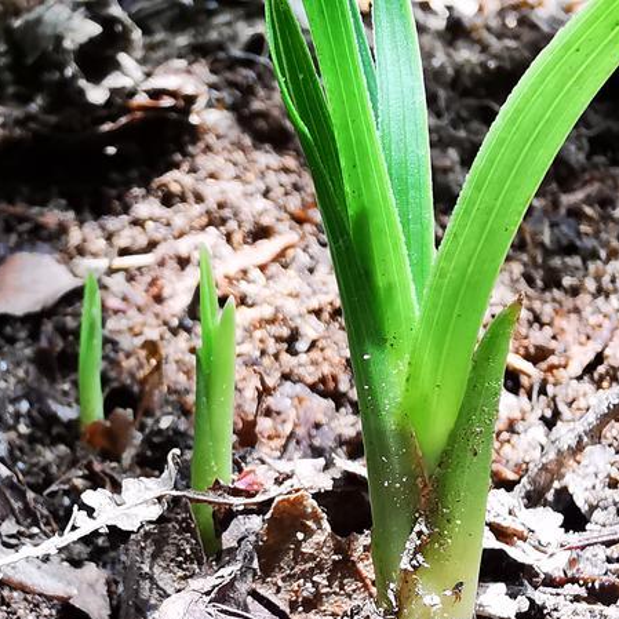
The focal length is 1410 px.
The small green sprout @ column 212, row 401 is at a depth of 24.7 cm.
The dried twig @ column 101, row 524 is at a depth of 24.9 cm.
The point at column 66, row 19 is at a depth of 38.3 cm.
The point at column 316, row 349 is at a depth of 30.9 cm.
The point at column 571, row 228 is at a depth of 33.5 cm.
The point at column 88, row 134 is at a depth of 36.7 cm.
